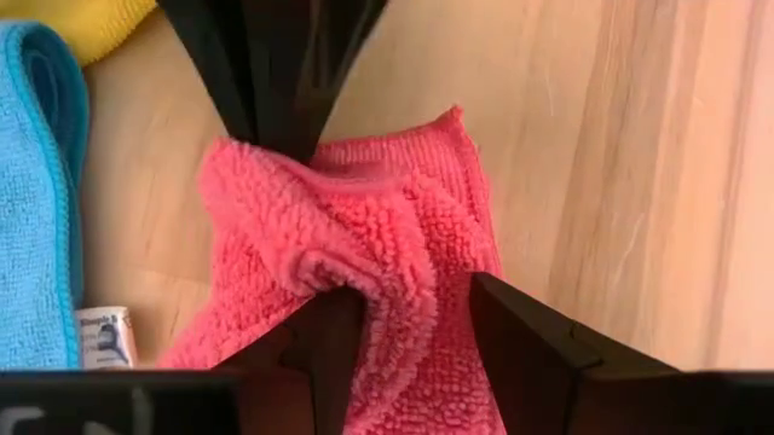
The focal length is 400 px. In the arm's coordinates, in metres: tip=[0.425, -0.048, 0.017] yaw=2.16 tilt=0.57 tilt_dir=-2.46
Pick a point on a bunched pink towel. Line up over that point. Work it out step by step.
Bunched pink towel: pixel (364, 259)
Spot straight below the gripper: (424, 285)
Offset right in the picture ~ -0.016 m
Offset up in the picture ~ 0.007 m
Picture right, in the arm's axes = (cos(yaw), sin(yaw)) = (cos(2.16), sin(2.16)) = (-0.556, 0.831)
Picture up, in the arm's axes = (-sin(yaw), cos(yaw)) = (-0.831, -0.556)
Move = offset right * picture right + offset up * picture up = -0.016 * (-0.556, 0.831) + 0.007 * (-0.831, -0.556) = (0.003, -0.017) m
Goal = tip + move = (0.425, -0.048) + (0.003, -0.017) = (0.428, -0.065) m
Distance to move = sqrt(0.003**2 + (-0.017)**2) = 0.017 m
Lined up already (within 0.02 m)? 0.017 < 0.02, so yes
